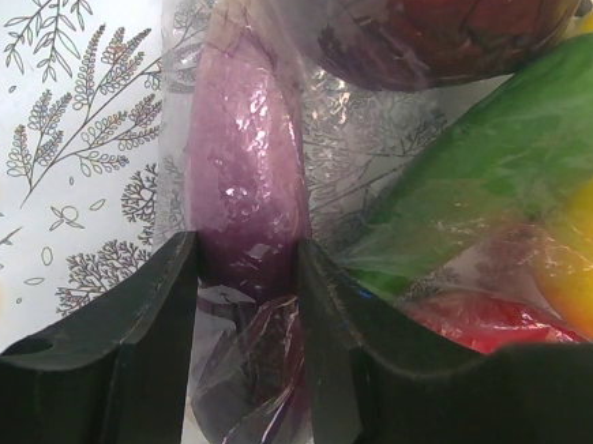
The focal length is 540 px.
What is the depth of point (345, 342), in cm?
7.7
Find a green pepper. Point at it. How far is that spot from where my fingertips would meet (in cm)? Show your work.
Where the fingertips would meet: pixel (246, 248), depth ≈ 14.9 cm
Green pepper: pixel (507, 143), depth ≈ 11.3 cm
Forward = object depth - fingertip depth = 11.3 - 14.9 = -3.6 cm
Right of the fingertips ≈ 5.6 cm
Down from the fingertips ≈ -2.6 cm
Total distance = √(forward² + right² + down²) = √((-3.6)² + 5.6² + (-2.6)²) = 7.1 cm
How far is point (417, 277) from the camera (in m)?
0.14
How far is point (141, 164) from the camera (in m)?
0.18
